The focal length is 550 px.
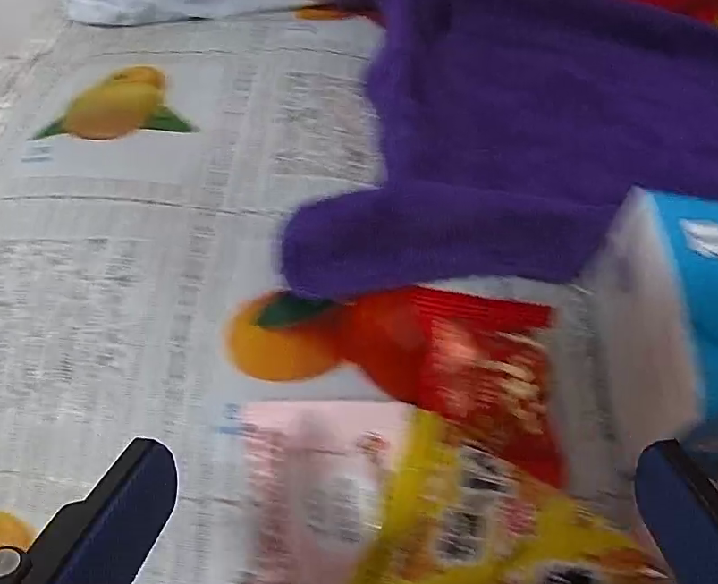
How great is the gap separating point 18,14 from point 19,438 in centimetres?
48.3

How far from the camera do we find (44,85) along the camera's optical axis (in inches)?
10.81

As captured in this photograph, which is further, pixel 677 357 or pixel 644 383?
pixel 644 383

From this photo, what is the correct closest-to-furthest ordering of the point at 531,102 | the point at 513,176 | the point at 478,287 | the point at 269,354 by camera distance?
1. the point at 269,354
2. the point at 478,287
3. the point at 513,176
4. the point at 531,102

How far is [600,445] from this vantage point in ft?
0.589

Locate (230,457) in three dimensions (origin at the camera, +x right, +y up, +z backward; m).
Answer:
(-0.043, -0.054, -0.172)

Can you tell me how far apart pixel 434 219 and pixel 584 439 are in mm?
97

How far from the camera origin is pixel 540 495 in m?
0.127

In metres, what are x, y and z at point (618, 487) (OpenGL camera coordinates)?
(0.091, -0.070, -0.171)

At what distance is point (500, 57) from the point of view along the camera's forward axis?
0.981ft

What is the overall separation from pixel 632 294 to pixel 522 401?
2.29 inches

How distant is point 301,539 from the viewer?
14.9cm

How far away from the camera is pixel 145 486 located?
0.314 feet

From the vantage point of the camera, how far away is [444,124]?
24.6cm

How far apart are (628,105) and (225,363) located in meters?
0.266

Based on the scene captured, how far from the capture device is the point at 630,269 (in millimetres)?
181

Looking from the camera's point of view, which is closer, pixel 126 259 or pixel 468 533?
pixel 468 533

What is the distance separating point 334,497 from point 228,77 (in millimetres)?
228

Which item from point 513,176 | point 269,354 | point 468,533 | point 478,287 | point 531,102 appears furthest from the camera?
point 531,102

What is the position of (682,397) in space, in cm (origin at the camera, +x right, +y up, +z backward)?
(9.6, -3.2, -14.2)

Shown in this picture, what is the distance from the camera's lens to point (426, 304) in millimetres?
197

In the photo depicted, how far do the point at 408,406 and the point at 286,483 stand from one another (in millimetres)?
45
